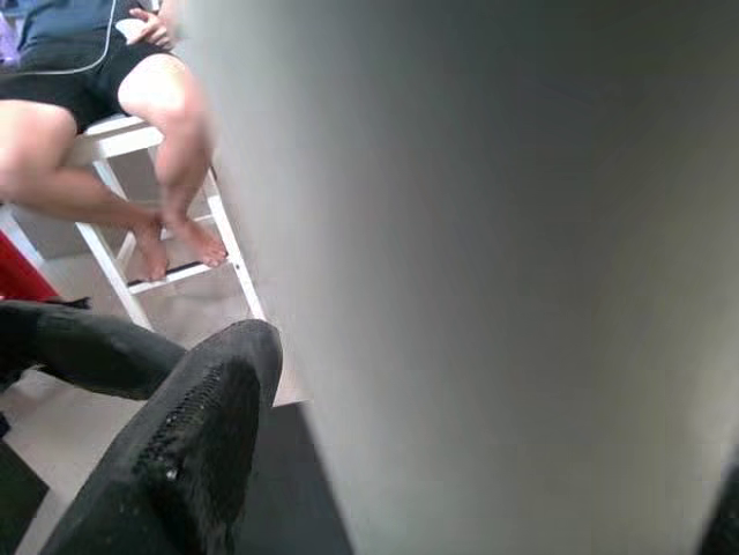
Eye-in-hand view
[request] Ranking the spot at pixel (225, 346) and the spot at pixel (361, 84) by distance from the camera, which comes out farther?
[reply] the spot at pixel (225, 346)
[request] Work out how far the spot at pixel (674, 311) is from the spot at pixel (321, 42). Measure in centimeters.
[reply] about 4.2 cm
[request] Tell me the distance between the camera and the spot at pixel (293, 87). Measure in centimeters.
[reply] about 6.5 cm
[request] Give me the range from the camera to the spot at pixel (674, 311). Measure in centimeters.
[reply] about 4.4 cm
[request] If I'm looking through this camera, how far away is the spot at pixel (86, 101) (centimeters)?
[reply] about 93.5 cm
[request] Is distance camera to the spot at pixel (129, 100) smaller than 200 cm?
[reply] yes
